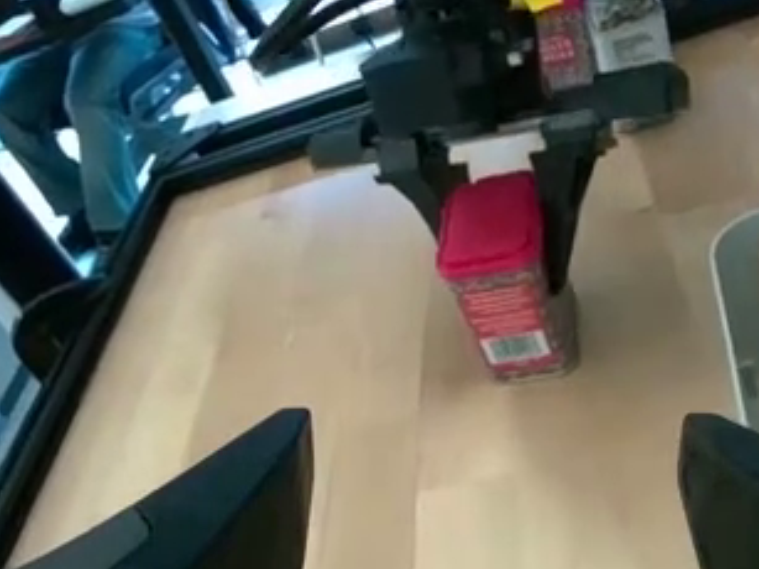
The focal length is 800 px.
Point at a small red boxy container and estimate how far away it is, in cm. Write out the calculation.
Position in the image: (490, 223)
Edge pixels: (473, 185), (537, 377)
Size in pixels = √((537 − 473)² + (377 − 185)²) = 202 px
Physical size ≈ 9.9 cm
Depth = focal length × physical size / size in pixels = 800 × 9.9 / 202 = 39.2 cm
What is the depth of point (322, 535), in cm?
37.2
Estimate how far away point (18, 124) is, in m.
2.437
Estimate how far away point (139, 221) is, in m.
0.657
